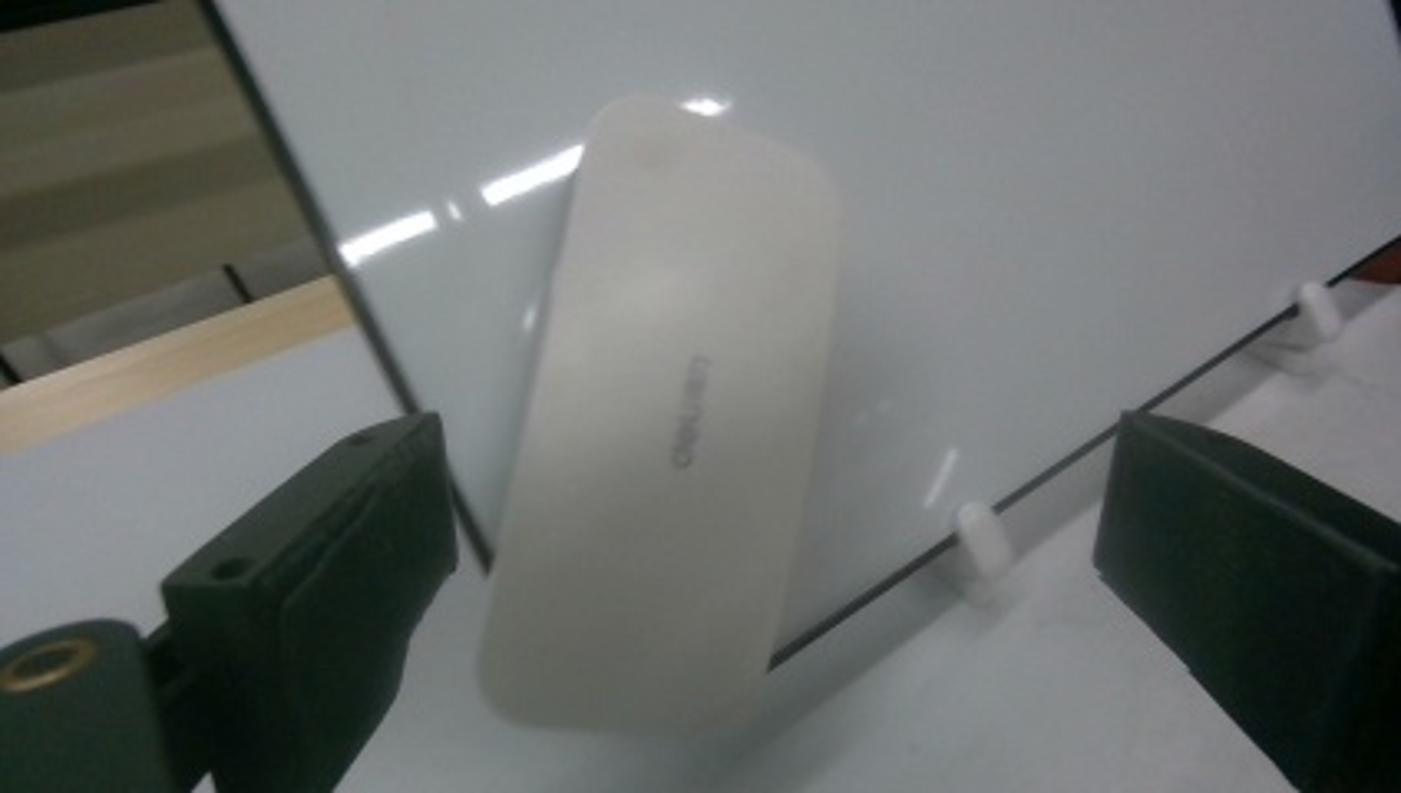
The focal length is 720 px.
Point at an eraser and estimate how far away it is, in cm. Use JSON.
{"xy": [669, 431], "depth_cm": 14.8}
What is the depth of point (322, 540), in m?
0.066
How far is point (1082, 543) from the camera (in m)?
0.227
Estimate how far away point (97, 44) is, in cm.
101.7
